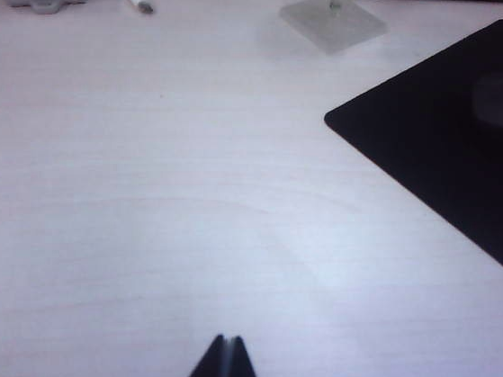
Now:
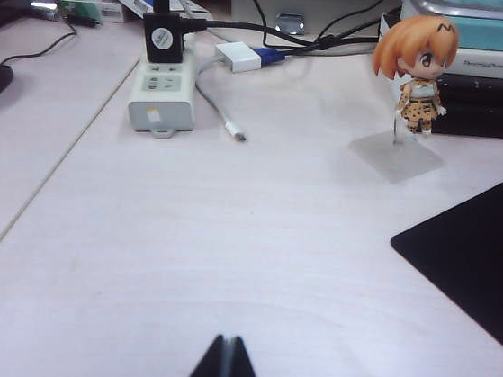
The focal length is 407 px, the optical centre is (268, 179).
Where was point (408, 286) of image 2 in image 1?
[343, 164]
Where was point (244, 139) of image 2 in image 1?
[151, 10]
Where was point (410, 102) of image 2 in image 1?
out of view
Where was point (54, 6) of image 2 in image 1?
out of view
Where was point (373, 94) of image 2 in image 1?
out of view
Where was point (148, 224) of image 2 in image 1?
[29, 117]
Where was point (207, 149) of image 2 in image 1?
[104, 25]
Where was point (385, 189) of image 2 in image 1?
[320, 61]
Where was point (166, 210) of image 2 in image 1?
[52, 99]
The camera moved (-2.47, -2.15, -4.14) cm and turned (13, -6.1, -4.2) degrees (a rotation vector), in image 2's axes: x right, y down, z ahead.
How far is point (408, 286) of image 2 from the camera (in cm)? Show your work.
In image 1: (343, 164)
Lens distortion: small
Corrected for the turn = (343, 164) rotated by (-13, 6.1, 4.2) degrees = (388, 266)
Shift in x = 388 − 408 = -20 px
Pixels from centre = 388 − 268 = 120 px
Depth = (focal length × move right − pixels from centre × move ahead) ÷ shift = (407 × (-2.47) − 120 × (-4.14)) ÷ (-20) = (-1005.29 − (-496.8)) ÷ (-20) = -508.49 ÷ (-20) = 25.4 cm
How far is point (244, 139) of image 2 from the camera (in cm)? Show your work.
In image 1: (151, 10)
Lens distortion: small
Corrected for the turn = (151, 10) rotated by (-13, 6.1, 4.2) degrees = (211, 107)
Shift in x = 211 − 244 = -33 px
Pixels from centre = 211 − 268 = -57 px
Depth = (focal length × move right − pixels from centre × move ahead) ÷ shift = (407 × (-2.47) − (-57) × (-4.14)) ÷ (-33) = (-1005.29 − 235.98) ÷ (-33) = -1241.27 ÷ (-33) = 37.6 cm
